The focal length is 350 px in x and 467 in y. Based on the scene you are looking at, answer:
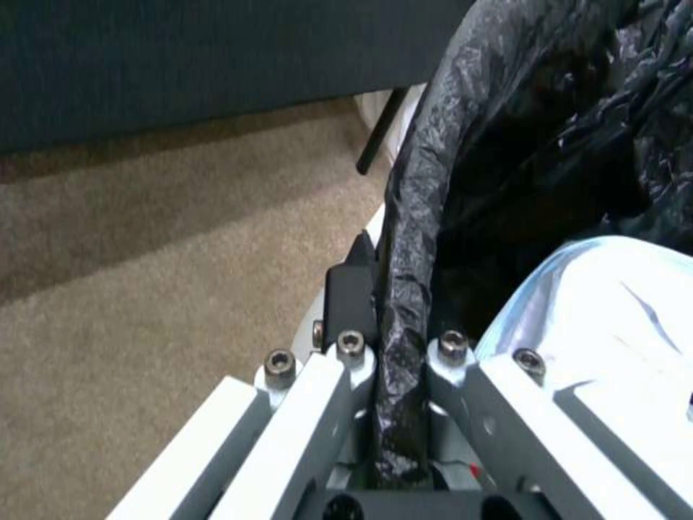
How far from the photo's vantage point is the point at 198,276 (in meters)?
0.494

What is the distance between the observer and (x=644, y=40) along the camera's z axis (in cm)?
16.7

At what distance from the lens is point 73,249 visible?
0.437m

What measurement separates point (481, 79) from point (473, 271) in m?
0.121

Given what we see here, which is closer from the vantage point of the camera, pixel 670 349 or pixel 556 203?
pixel 670 349

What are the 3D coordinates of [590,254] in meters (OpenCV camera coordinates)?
(0.136, -0.002, 0.195)

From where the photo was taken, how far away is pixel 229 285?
50.9 centimetres

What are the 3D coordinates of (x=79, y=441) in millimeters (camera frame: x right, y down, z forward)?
(-277, 143, 366)

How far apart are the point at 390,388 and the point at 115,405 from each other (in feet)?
1.371

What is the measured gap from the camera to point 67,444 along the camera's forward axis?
1.182 ft

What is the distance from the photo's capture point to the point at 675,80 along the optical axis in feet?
0.571

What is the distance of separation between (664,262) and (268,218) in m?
0.503

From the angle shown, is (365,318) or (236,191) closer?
(365,318)

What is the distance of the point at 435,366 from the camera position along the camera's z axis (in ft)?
0.291

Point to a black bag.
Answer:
(426, 188)

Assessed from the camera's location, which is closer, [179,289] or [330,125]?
[179,289]

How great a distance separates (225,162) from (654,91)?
0.551m

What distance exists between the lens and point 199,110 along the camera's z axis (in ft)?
1.106
